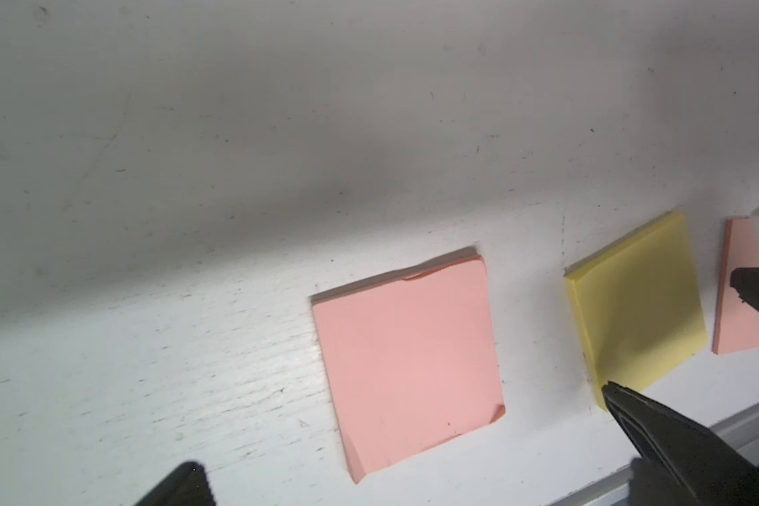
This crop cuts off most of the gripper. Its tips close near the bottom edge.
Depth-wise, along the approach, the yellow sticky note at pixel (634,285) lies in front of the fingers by 13.9 cm.
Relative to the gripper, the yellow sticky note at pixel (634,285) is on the right.
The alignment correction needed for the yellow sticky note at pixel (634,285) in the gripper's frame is 10.9 cm to the right and 4.4 cm down.
